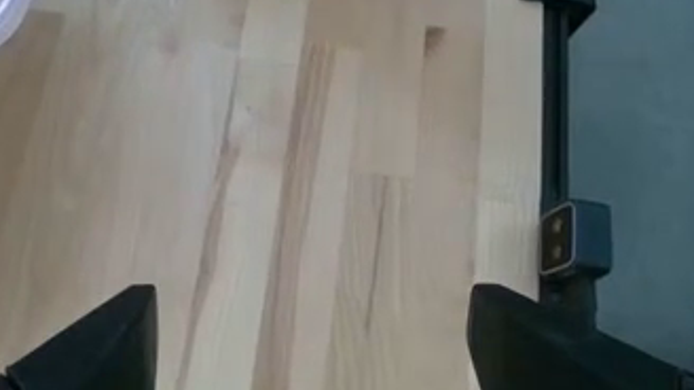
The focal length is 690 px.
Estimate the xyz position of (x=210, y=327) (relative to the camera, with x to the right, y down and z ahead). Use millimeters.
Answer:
(-93, 89, 455)

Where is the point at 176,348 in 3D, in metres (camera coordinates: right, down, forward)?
(-0.114, 0.103, 0.447)

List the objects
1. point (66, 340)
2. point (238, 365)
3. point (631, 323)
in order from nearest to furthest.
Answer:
point (66, 340)
point (238, 365)
point (631, 323)

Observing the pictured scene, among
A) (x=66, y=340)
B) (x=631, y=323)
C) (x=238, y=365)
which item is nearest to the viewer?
(x=66, y=340)

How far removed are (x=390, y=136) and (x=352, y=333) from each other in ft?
0.49

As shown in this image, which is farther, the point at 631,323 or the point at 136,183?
the point at 631,323

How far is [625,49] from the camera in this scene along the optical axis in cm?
162.6

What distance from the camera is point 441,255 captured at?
0.50 meters

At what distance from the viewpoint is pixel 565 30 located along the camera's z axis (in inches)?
22.79

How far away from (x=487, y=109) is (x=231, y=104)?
19.5cm

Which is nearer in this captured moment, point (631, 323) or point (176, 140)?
point (176, 140)

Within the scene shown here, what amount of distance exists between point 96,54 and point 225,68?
101mm

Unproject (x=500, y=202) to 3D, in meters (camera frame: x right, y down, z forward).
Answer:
(0.109, 0.005, 0.517)

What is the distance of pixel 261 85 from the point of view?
0.52 m

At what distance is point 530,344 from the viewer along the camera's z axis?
0.298ft

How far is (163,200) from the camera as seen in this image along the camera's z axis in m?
0.48

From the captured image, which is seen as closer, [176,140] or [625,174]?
[176,140]

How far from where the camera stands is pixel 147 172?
48.4 cm

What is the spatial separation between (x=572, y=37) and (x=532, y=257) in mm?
201

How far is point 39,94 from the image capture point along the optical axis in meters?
0.49

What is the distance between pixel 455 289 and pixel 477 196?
0.236 feet

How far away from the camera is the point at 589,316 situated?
0.46 metres

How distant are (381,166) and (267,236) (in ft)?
0.33
